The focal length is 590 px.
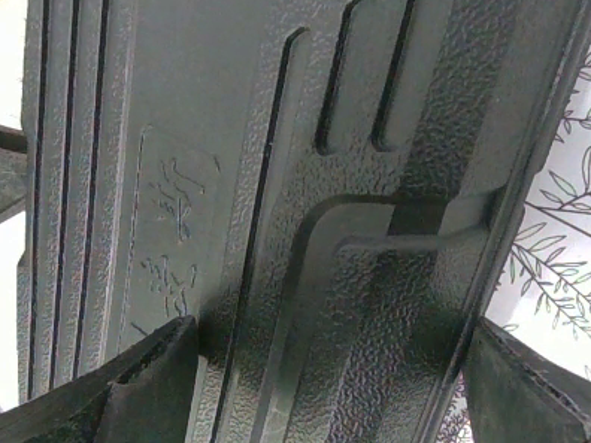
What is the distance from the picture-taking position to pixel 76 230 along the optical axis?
172 millimetres

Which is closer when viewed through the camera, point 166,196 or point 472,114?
point 472,114

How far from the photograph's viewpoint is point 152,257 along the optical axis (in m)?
0.15

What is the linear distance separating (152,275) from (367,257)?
0.227ft

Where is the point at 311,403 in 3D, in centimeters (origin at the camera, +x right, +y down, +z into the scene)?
(0.3, 3.9, 12.3)

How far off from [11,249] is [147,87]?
0.782 feet

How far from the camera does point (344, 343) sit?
11.6 centimetres

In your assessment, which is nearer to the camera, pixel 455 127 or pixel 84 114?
pixel 455 127

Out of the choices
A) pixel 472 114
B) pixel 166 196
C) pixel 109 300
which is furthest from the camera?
pixel 109 300

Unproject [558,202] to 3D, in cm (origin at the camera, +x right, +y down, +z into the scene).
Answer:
(6.8, -0.5, 14.7)

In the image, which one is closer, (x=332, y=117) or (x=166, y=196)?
(x=332, y=117)

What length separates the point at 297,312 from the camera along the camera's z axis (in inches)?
4.76

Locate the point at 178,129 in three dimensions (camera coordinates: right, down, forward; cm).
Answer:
(-2.7, -2.1, 13.9)

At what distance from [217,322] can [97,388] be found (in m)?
0.05

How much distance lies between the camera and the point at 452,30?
0.311 feet

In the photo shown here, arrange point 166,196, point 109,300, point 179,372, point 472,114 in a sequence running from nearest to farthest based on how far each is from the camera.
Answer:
point 472,114
point 179,372
point 166,196
point 109,300

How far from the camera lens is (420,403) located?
123 mm

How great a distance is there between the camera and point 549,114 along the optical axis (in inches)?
4.23

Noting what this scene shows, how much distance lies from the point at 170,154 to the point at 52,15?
5.5 cm

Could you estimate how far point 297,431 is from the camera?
0.415 ft

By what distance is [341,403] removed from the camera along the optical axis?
4.69 inches

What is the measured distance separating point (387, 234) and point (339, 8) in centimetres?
4.1
